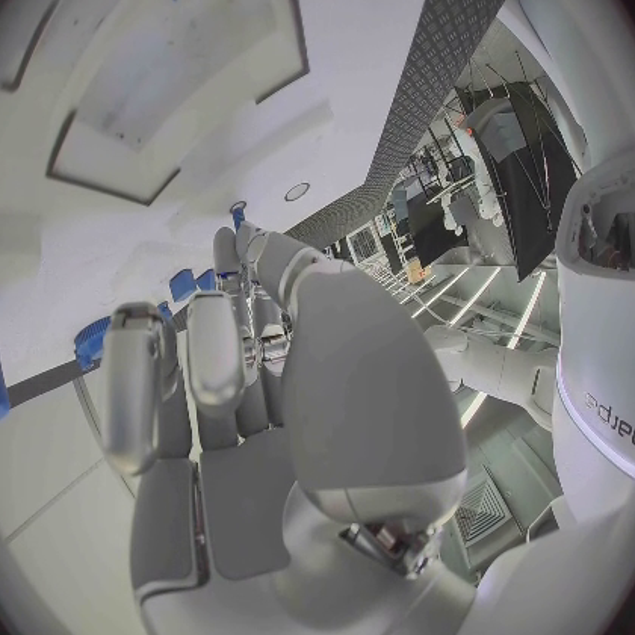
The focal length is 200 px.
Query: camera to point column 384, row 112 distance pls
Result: 11.0 cm
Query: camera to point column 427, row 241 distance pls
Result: 249.7 cm
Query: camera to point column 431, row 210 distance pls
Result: 231.0 cm
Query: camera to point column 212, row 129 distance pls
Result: 5.7 cm
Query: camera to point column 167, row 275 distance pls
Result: 14.2 cm
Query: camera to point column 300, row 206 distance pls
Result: 18.8 cm
